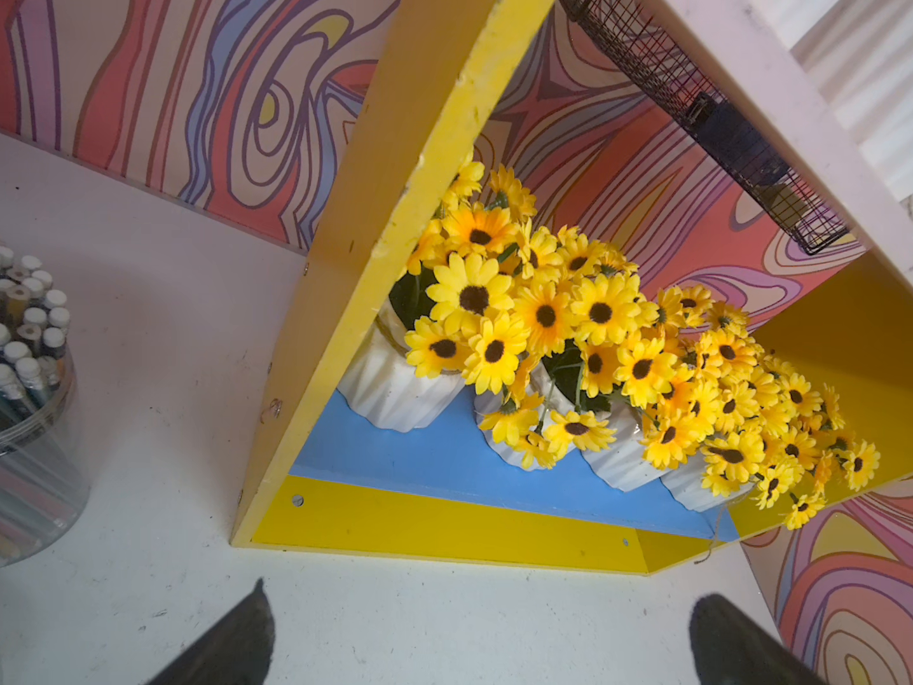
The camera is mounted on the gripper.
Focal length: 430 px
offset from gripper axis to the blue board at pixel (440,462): Left by 2.8 cm, down by 10.8 cm
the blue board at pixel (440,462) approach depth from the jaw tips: 19.1 cm
